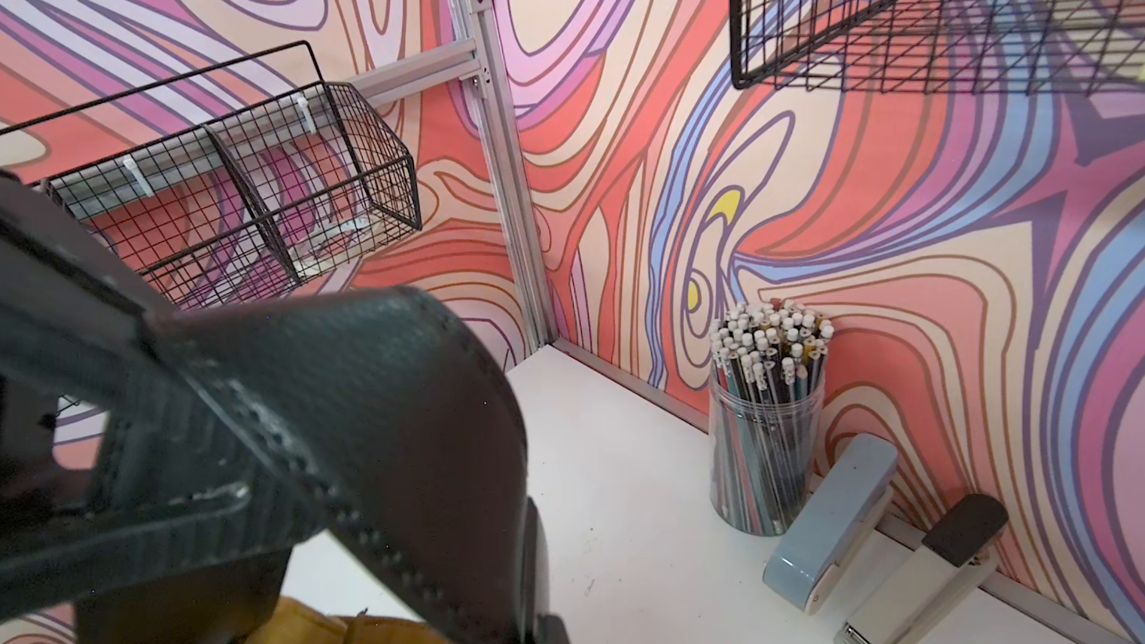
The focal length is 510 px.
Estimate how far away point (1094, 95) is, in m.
0.268
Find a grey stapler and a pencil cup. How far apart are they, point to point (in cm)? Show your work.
Grey stapler: pixel (819, 544), depth: about 39.4 cm
Pencil cup: pixel (763, 437), depth: about 40.5 cm
Gap across the image: about 8.5 cm
Depth gap = 40.5 - 39.4 = 1.1 cm
Straight-line distance = sqrt(gap across the image^2 + depth gap^2) = sqrt(8.5^2 + 1.1^2) = 8.6 cm
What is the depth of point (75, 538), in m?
0.080
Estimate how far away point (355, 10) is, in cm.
52.2
